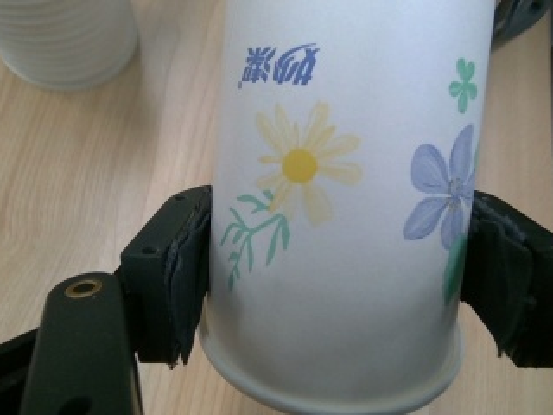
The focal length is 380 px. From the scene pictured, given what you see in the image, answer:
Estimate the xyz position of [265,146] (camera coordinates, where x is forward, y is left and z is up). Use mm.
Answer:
(71, 2, 12)

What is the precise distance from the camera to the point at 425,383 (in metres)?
0.077

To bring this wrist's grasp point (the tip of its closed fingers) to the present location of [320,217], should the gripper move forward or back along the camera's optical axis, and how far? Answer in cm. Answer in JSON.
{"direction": "back", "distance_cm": 4.3}

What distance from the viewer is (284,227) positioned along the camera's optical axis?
0.071m

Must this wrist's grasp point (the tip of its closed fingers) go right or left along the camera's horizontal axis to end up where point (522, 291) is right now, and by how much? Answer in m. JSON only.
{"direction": "right", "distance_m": 0.031}

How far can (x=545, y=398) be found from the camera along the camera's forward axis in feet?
0.649

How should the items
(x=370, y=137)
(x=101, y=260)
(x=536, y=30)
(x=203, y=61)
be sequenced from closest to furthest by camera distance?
1. (x=370, y=137)
2. (x=101, y=260)
3. (x=203, y=61)
4. (x=536, y=30)

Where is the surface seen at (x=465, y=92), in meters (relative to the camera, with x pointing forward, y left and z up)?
(0.068, -0.035, 0.021)

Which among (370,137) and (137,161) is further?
(137,161)

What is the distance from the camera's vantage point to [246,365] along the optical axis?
80 mm

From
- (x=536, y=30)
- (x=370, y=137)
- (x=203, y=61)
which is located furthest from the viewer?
(x=536, y=30)

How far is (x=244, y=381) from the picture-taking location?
79 millimetres

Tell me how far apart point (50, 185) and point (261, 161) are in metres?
0.163

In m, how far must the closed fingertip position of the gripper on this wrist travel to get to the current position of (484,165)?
0.171

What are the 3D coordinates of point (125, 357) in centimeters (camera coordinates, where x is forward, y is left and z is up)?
(5.3, 2.1, -2.1)

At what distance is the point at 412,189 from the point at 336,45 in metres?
0.028

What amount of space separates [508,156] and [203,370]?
0.224 metres

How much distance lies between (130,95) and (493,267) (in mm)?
199

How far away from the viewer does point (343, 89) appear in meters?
0.064

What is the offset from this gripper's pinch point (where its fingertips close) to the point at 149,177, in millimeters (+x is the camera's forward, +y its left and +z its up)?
(89, 81, 18)

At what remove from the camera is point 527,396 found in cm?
19.7

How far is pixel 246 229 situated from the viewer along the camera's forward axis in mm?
76

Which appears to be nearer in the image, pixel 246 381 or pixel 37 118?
pixel 246 381

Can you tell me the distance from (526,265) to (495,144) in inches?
8.00

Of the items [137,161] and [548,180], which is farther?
[548,180]

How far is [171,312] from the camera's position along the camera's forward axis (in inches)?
2.83

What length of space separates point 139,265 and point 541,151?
0.885 ft
